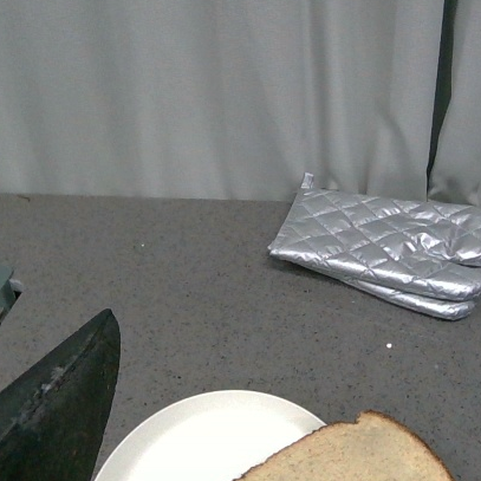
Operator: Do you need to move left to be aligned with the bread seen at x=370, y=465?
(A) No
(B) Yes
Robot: (A) No
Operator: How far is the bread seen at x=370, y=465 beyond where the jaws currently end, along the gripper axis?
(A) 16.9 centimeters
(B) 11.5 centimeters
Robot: (B) 11.5 centimeters
